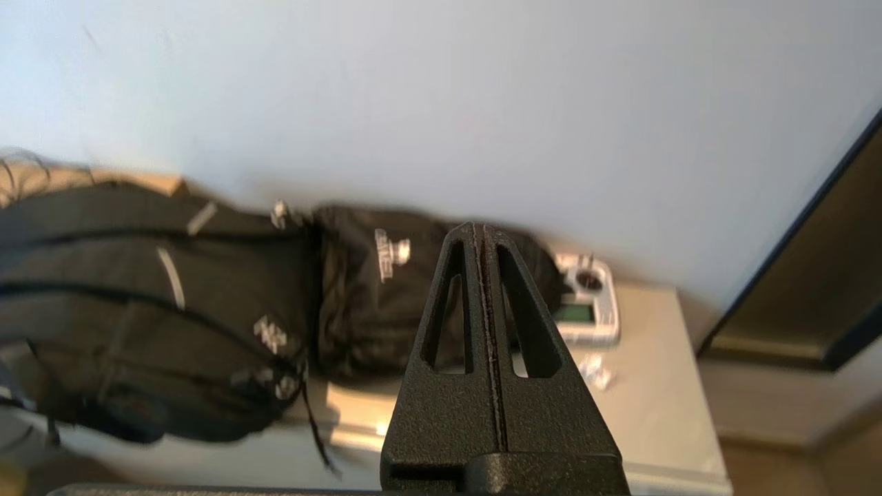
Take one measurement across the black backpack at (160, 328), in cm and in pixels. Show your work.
Actual span ≈ 30.8 cm
Endpoints: (160, 194), (160, 437)
Span in the image = 437 − 194 = 243 px
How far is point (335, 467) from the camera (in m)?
0.67
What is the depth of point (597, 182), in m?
0.68
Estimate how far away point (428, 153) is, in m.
0.68
